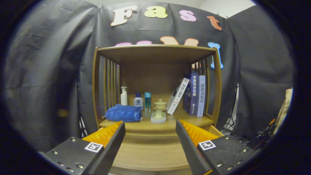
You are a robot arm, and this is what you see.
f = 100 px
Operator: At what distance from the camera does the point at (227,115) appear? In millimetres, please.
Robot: About 822mm
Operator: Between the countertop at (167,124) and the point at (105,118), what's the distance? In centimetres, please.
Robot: About 29.9cm
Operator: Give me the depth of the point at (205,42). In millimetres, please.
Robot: About 755mm
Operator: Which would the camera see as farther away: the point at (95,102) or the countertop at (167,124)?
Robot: The countertop at (167,124)
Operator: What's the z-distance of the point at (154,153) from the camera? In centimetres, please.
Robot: About 32.1cm
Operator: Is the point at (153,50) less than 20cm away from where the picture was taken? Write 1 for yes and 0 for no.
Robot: 0
